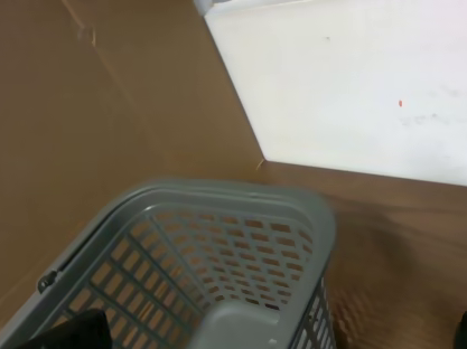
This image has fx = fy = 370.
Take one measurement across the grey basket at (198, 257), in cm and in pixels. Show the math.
Real span ≈ 29.8 cm
Opposite edges: (39, 289), (324, 292)
Span in the image = sqrt((324 - 39)^2 + (292 - 289)^2) = 285 px
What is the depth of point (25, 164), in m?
0.480
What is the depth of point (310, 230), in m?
0.342
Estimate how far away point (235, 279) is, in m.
0.543
